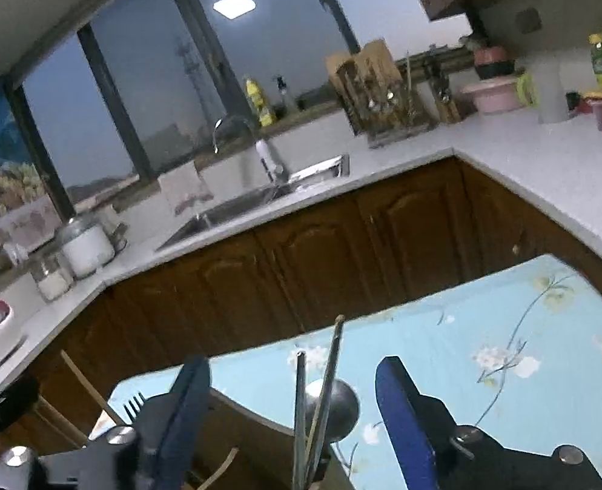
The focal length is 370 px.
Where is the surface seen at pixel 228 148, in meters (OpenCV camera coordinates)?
(-0.338, -0.458, 1.700)

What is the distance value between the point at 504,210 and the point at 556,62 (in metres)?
0.761

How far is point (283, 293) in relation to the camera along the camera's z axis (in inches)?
52.09

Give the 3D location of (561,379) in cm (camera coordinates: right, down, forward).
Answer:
(25.4, 12.5, 27.9)

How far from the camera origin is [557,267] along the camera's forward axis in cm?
42.5

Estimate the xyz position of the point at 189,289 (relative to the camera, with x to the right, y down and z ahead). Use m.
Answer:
(-0.424, 0.167, 1.368)

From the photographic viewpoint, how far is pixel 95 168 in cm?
199.4

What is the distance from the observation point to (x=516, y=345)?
1.140 feet

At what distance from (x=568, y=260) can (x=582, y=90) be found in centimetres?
86.3

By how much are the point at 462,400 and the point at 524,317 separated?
0.455 ft

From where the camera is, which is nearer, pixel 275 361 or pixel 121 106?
pixel 275 361

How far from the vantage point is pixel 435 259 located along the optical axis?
1204mm

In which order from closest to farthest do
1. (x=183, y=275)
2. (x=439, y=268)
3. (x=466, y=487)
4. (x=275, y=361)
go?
1. (x=466, y=487)
2. (x=275, y=361)
3. (x=439, y=268)
4. (x=183, y=275)

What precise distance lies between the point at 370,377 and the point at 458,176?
0.888 metres

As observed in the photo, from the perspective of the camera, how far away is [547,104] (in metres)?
0.841

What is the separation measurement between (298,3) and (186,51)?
2.065 feet

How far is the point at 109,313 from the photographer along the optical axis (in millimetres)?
1386

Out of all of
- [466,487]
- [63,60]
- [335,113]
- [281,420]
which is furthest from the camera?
[63,60]

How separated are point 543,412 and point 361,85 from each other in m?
1.340

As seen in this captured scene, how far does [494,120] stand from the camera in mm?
1168

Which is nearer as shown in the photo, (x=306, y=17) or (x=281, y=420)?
(x=281, y=420)

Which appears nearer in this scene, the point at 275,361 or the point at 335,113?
the point at 275,361

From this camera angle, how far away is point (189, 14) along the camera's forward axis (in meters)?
1.640
